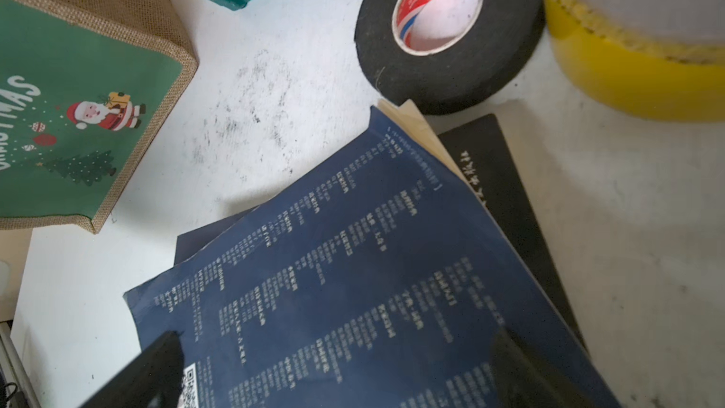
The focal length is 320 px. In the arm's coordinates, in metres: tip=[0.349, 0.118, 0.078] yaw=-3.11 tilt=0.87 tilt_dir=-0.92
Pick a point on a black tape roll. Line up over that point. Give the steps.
Black tape roll: at (453, 78)
Where the gripper would land: (381, 326)
Error right in the image ~ 0.028 m
Error up in the image ~ 0.097 m
Image right, in the arm's axes = (cos(yaw), sin(yaw)) = (cos(-3.11), sin(-3.11)) = (-1.000, -0.032)
Image up, in the arm's axes = (-sin(yaw), cos(yaw)) = (0.032, -1.000)
Move = error right * image right + error up * image up = 0.028 * (-1.000, -0.032) + 0.097 * (0.032, -1.000) = (-0.025, -0.098) m
New position = tip + move = (0.349, 0.118) + (-0.025, -0.098) = (0.324, 0.020) m
Length of the move = sqrt((-0.025)**2 + (-0.098)**2) = 0.101 m
Lined up to begin with (within 0.02 m)? 0.101 >= 0.02, so no
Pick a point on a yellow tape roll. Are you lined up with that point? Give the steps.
Yellow tape roll: at (655, 76)
Where the gripper would land: (381, 326)
Error right in the image ~ 0.086 m
Error up in the image ~ 0.073 m
Image right, in the arm's axes = (cos(yaw), sin(yaw)) = (cos(-3.11), sin(-3.11)) = (-1.000, -0.032)
Image up, in the arm's axes = (-sin(yaw), cos(yaw)) = (0.032, -1.000)
Move = error right * image right + error up * image up = 0.086 * (-1.000, -0.032) + 0.073 * (0.032, -1.000) = (-0.084, -0.076) m
New position = tip + move = (0.349, 0.118) + (-0.084, -0.076) = (0.265, 0.042) m
Length of the move = sqrt((-0.084)**2 + (-0.076)**2) = 0.113 m
Lined up (within 0.02 m)? 0.113 >= 0.02, so no
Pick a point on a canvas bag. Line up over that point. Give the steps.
Canvas bag: at (26, 33)
Where the gripper would land: (381, 326)
Error right in the image ~ -0.240 m
Error up in the image ~ 0.164 m
Image right, in the arm's axes = (cos(yaw), sin(yaw)) = (cos(-3.11), sin(-3.11)) = (-1.000, -0.032)
Image up, in the arm's axes = (-sin(yaw), cos(yaw)) = (0.032, -1.000)
Move = error right * image right + error up * image up = -0.240 * (-1.000, -0.032) + 0.164 * (0.032, -1.000) = (0.245, -0.156) m
New position = tip + move = (0.349, 0.118) + (0.245, -0.156) = (0.594, -0.038) m
Length of the move = sqrt(0.245**2 + (-0.156)**2) = 0.290 m
Lined up to begin with (within 0.02 m)? 0.290 >= 0.02, so no
